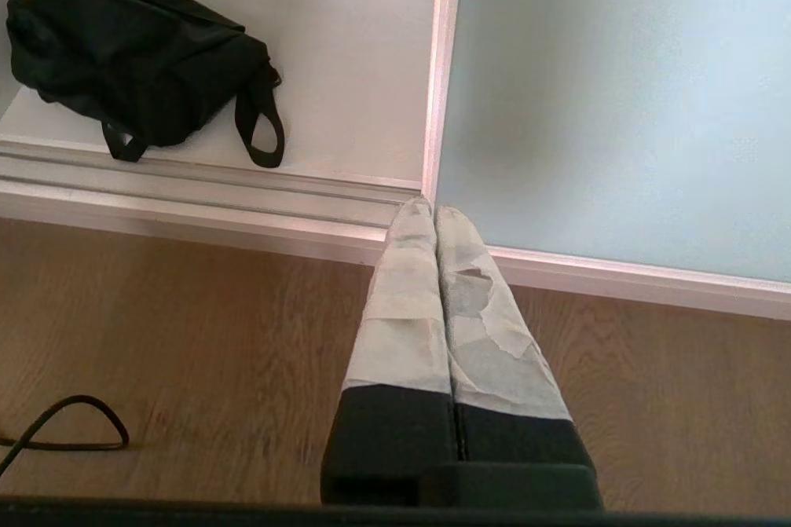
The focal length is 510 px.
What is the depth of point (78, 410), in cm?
68.8
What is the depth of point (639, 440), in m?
0.669
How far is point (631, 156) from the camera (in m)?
0.497
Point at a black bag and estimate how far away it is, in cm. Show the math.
Location: (138, 56)
Endpoints: (10, 58), (277, 70)
Size in pixels = √((277 - 10)² + (70 - 58)²) = 267 px
True size ≈ 39.9 cm
Distance from the camera = focal length · true size / size in pixels = 510 · 39.9 / 267 = 76.2 cm
